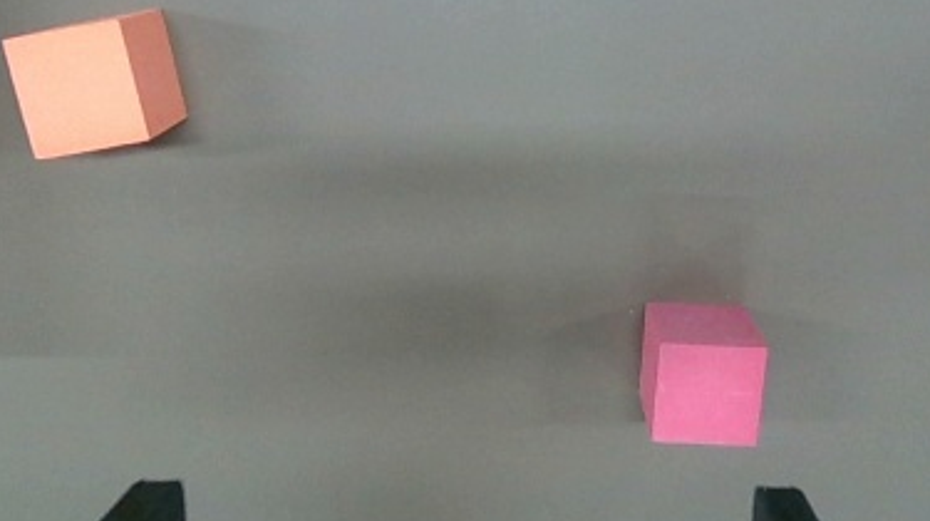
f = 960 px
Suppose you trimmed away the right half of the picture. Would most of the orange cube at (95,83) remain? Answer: yes
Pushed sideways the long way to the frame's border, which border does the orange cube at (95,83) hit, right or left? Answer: right
